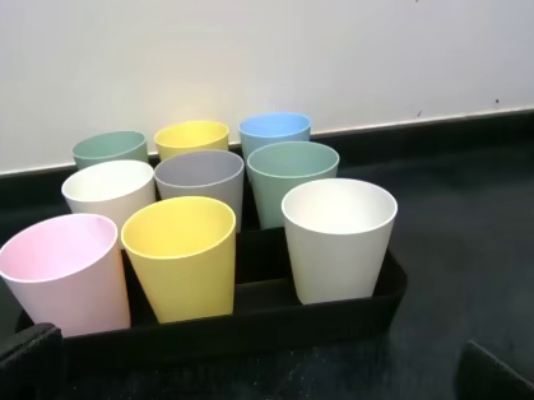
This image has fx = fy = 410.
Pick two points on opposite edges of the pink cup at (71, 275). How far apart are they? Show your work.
Actual span ≈ 6.7 cm
Endpoints: (8, 284), (121, 268)
Apparent span = √((121 − 8)² + (284 − 268)²) = 114 px
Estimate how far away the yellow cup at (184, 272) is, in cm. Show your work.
Actual span ≈ 8.5 cm
Endpoints: (174, 199), (191, 319)
Apparent span = √((191 − 174)² + (319 − 199)²) = 121 px
Depth = focal length × actual span ÷ apparent span = 410 × 8.5 ÷ 121 = 28.8 cm
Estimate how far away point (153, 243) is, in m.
0.29
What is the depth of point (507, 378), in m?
0.07
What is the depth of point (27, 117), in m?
0.46
